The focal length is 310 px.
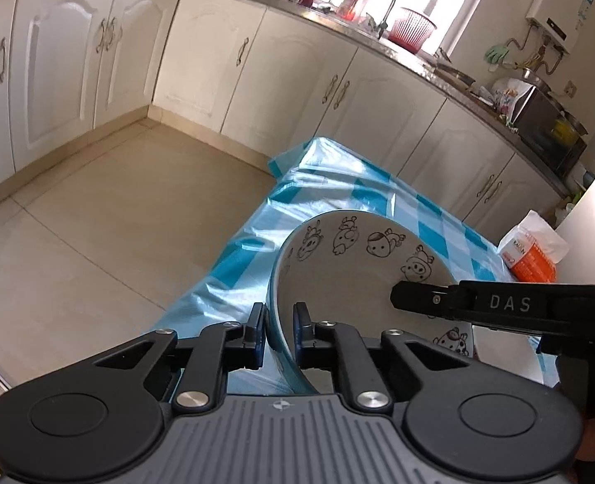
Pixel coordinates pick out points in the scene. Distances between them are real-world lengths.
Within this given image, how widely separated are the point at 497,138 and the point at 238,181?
109.2cm

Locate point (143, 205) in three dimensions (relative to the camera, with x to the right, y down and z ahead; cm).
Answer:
(-51.5, -12.3, 94.9)

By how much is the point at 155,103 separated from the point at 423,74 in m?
1.20

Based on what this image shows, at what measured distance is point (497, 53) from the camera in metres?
1.14

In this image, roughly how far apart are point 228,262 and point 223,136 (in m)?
1.23

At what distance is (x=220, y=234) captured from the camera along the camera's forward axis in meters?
1.01

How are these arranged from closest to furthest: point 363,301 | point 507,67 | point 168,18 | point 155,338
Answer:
1. point 155,338
2. point 363,301
3. point 168,18
4. point 507,67

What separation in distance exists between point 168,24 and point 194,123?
49.5 centimetres

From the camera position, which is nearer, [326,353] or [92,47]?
[326,353]

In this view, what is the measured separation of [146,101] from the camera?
4.026 ft

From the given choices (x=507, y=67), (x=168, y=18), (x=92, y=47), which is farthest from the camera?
(x=507, y=67)

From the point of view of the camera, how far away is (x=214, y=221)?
3.409 feet

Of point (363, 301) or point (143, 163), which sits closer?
point (363, 301)

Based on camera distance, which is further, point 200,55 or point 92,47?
point 200,55

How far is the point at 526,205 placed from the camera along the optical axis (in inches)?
45.05

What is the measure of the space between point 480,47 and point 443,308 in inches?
66.39

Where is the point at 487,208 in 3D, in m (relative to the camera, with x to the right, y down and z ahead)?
(0.864, -0.145, 1.217)

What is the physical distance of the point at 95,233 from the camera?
79.0 cm

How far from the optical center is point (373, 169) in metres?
0.49

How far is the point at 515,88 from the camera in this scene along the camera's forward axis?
3.474ft

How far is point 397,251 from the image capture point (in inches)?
7.74

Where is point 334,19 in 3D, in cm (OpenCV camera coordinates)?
(18.9, -105.3, 119.4)

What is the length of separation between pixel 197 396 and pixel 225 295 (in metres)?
0.15
